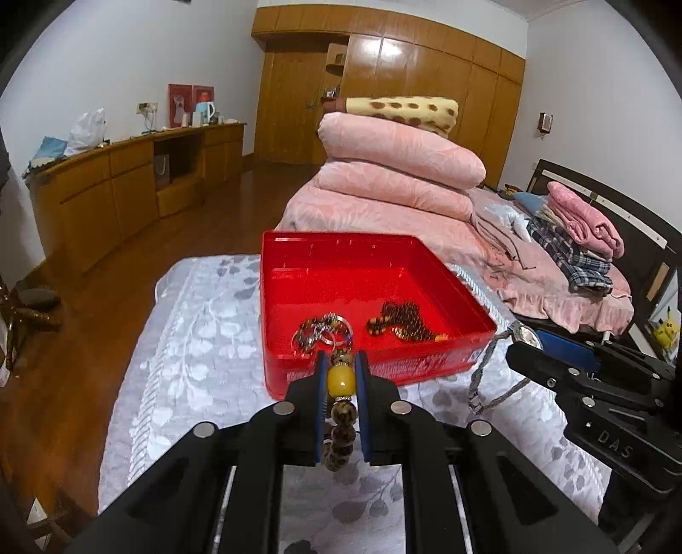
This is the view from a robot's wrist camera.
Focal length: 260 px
From the camera's point of view, is the spot at pixel (307,88) more than 100 cm away? Yes or no?
yes
how far between the spot at pixel (411,286) and the spot at pixel (228,92)
Round it.
333 cm
At what distance from the camera does the spot at pixel (566,266) appear? Round it.
80 cm
How far away from the viewer does the spot at pixel (228,92) sit? Round it.
225 cm
Does the spot at pixel (362,358) lie farther from the camera than the spot at pixel (255,363)? Yes or no?
no
I need the actual distance from the spot at pixel (566,266) to the spot at pixel (307,88), not the on-screen one. Round it.
366 cm
